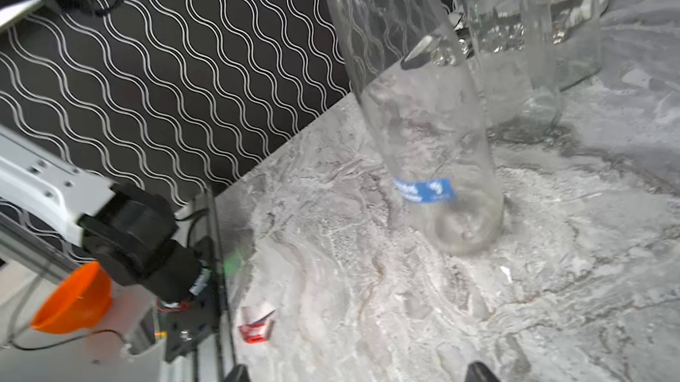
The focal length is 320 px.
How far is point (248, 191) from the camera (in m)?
0.59
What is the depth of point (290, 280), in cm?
37.3
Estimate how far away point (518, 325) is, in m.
0.22
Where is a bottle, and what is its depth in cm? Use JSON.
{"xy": [411, 80], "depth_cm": 18.8}
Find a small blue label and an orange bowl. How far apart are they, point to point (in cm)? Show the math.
Small blue label: at (427, 192), depth ≈ 22.3 cm
Orange bowl: at (74, 308), depth ≈ 48.5 cm
Difference across the image ≈ 50.1 cm
Depth difference = 48.5 - 22.3 = 26.2 cm
Total distance = sqrt(difference across the image^2 + depth difference^2) = sqrt(50.1^2 + 26.2^2) = 56.5 cm
